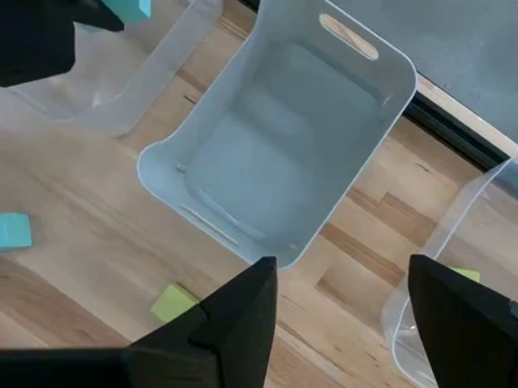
What's the left-right and up-down distance between where the gripper is pointing and the lime green block seen at (174, 302)? No need to be exact.
left by 136 millimetres, then down by 143 millimetres
How far into the scene is the lime green block seen at (174, 302), counting from the camera? No need to be exact.
334 millimetres
